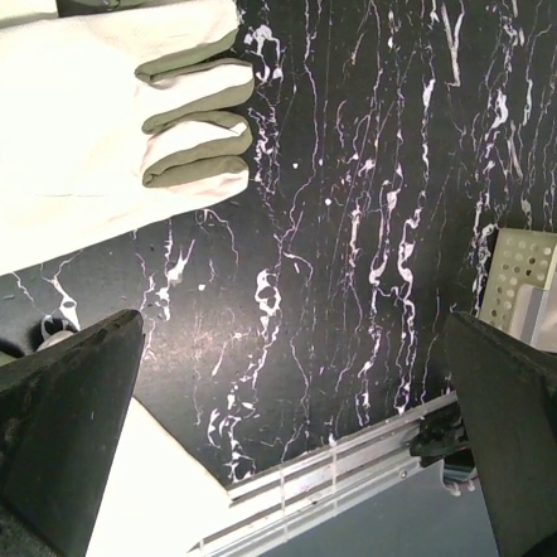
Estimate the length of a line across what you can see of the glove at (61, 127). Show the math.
Physical size ~ 13.1 cm
Edge pixels: (34, 22), (91, 243)
Size in the image = sqrt((91 - 34)**2 + (243 - 22)**2) = 228 px
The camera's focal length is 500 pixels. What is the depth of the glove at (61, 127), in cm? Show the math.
Depth = focal length * physical size / size in the image = 500 * 13.1 / 228 = 28.7 cm
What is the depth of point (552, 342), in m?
0.682
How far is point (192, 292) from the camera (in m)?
0.385
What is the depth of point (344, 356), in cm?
50.1
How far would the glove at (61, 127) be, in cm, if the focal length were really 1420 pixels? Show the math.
Depth = focal length * physical size / size in the image = 1420 * 13.1 / 228 = 81.6 cm
